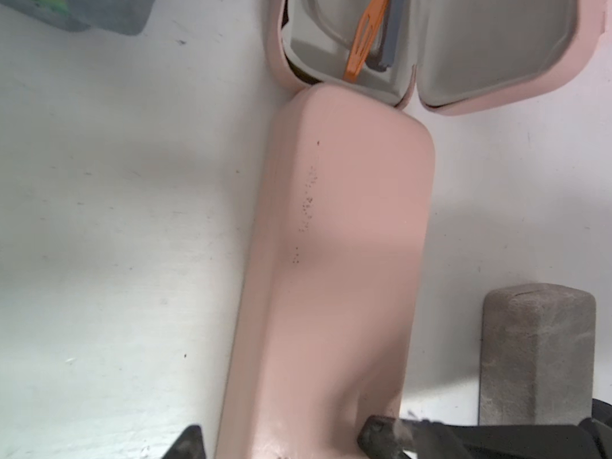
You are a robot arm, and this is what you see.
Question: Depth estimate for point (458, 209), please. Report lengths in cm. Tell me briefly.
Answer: Point (458, 209) has a depth from the camera of 21.6 centimetres.

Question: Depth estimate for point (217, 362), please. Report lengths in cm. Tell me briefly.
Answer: Point (217, 362) has a depth from the camera of 15.6 centimetres.

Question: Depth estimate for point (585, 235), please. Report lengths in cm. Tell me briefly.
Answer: Point (585, 235) has a depth from the camera of 28.5 centimetres.

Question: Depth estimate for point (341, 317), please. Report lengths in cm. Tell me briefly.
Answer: Point (341, 317) has a depth from the camera of 14.9 centimetres.

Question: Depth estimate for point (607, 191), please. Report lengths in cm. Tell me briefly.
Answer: Point (607, 191) has a depth from the camera of 29.7 centimetres.

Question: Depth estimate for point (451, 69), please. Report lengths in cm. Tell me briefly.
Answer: Point (451, 69) has a depth from the camera of 16.4 centimetres.

